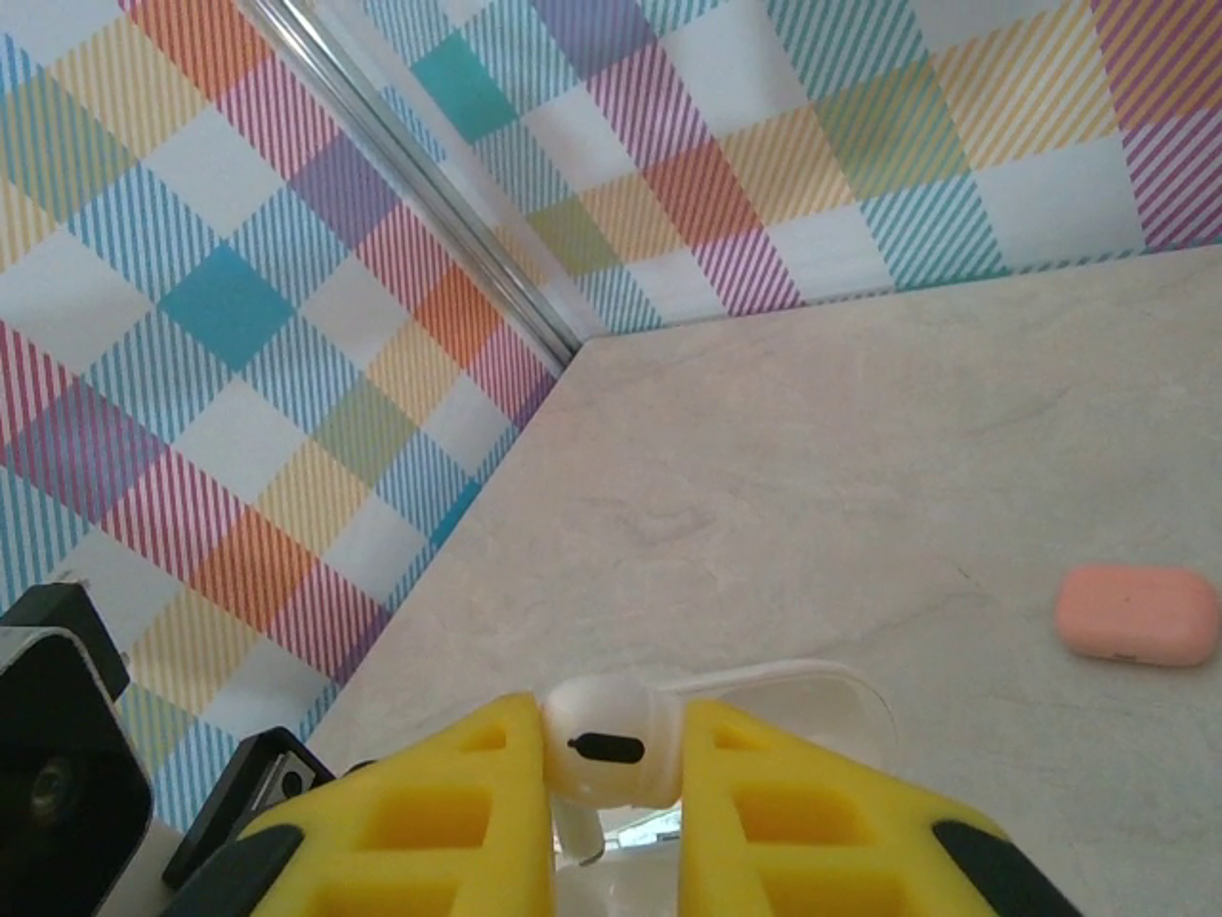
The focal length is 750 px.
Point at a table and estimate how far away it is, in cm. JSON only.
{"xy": [860, 440], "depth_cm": 52.4}
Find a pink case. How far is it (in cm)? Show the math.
Location: (1140, 616)
Edge pixels: (1136, 664), (1139, 565)
Apparent size = √((1139 - 1136)² + (664 - 565)²) = 99 px
Physical size ≈ 4.5 cm
Depth = focal length × physical size / apparent size = 750 × 4.5 / 99 = 34.1 cm
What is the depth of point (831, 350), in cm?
61.0
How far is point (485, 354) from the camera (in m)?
0.884
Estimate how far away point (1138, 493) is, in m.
0.382
